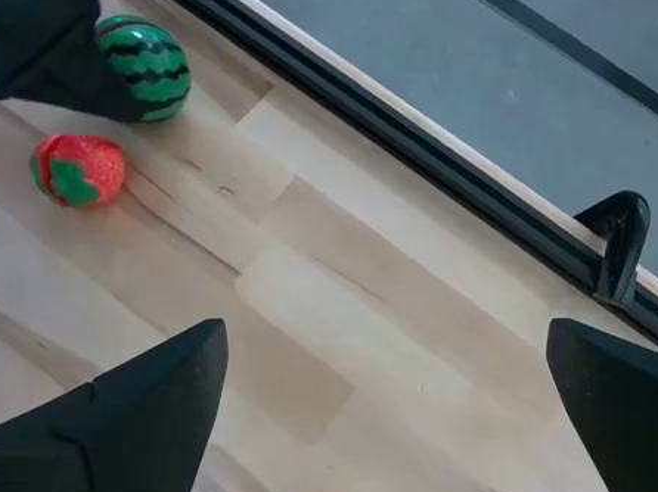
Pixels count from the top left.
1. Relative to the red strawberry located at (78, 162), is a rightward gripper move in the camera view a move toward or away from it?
away from
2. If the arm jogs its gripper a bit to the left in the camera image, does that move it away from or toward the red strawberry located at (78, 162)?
toward
